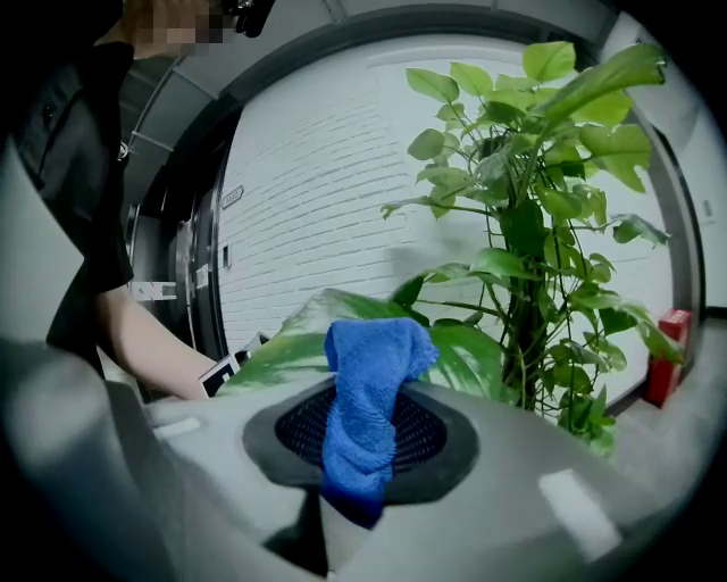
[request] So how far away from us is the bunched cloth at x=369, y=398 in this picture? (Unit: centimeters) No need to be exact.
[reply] 8 centimeters
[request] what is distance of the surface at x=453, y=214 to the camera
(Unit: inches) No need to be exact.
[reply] 24 inches
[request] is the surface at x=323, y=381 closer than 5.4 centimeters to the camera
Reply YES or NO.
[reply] NO
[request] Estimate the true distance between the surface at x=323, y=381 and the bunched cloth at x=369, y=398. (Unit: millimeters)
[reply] 28 millimeters
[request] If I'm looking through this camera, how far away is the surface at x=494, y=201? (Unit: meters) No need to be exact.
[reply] 0.17 meters
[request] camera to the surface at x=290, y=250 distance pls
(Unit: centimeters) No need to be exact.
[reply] 84 centimeters
